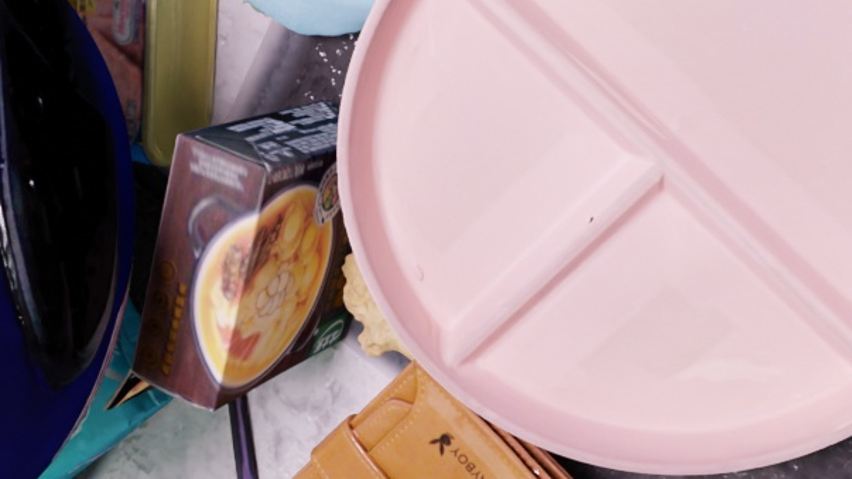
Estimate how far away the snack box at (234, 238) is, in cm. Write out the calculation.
Opposite edges: (291, 108), (222, 406)
True span ≈ 12.7 cm
Span in the image = √((291 − 222)² + (406 − 108)²) = 306 px
Focal length ≈ 1300 px
Distance = focal length × true span ÷ span in the image = 1300 × 12.7 ÷ 306 = 54.0 cm
